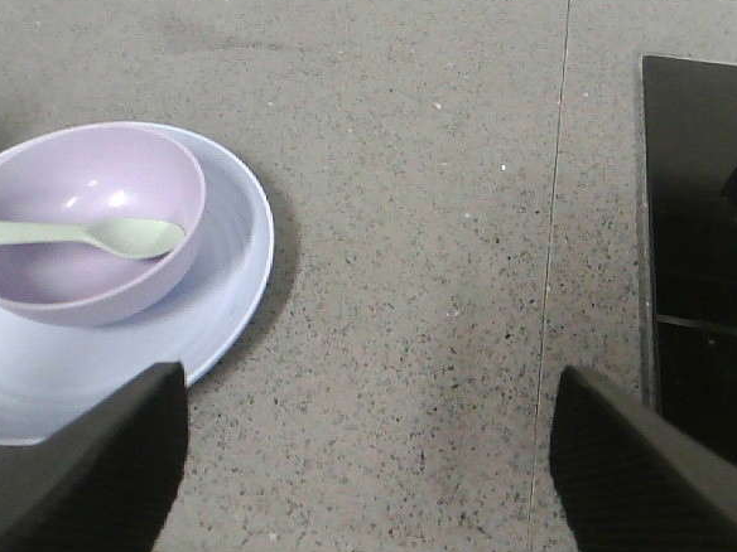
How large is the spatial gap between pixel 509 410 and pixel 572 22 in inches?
14.76

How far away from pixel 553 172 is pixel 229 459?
0.932 ft

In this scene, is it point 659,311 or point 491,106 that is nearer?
point 659,311

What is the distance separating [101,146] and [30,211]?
0.058 m

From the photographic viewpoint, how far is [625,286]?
1.243 feet

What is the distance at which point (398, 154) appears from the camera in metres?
0.451

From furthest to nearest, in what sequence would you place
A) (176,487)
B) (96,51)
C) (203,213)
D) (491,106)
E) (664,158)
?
(96,51)
(491,106)
(664,158)
(203,213)
(176,487)

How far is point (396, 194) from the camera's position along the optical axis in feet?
1.405

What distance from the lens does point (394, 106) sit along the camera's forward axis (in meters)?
0.483

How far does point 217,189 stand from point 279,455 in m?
0.181

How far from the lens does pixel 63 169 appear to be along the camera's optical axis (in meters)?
0.400

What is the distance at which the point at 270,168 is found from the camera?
448 millimetres

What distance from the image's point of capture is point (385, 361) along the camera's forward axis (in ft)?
1.163

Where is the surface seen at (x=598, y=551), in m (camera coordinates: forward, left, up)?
(0.101, -0.036, -0.044)

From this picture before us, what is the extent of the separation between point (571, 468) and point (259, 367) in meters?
0.263

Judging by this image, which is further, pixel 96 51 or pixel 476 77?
pixel 96 51

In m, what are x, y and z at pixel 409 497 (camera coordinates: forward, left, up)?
(0.312, -0.020, -0.109)

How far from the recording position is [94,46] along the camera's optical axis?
543 mm

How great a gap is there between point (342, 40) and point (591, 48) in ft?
0.689

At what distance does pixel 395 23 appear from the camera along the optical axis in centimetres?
54.9

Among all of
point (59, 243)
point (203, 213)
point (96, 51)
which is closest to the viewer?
point (203, 213)

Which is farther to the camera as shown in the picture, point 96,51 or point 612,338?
point 96,51

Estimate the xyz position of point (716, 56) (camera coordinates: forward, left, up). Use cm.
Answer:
(50.8, -28.6, 18.2)
